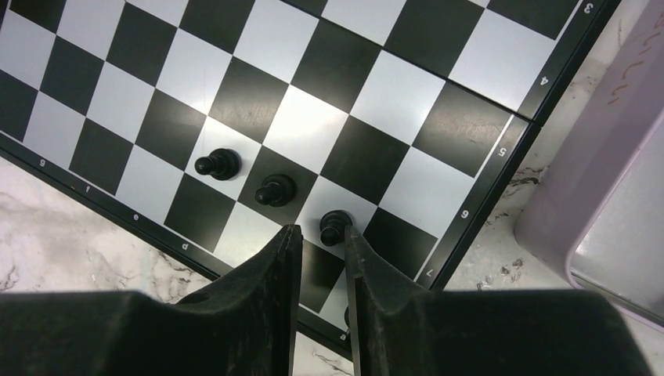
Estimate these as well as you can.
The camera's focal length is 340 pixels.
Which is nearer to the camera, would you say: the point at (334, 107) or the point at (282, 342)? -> point at (282, 342)
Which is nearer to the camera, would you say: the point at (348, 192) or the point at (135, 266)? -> point at (348, 192)
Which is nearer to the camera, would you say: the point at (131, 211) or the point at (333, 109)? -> point at (333, 109)
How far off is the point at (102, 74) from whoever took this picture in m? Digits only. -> 0.175
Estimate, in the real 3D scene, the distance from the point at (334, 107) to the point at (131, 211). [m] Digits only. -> 0.123
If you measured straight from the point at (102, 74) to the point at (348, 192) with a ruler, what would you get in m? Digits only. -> 0.142
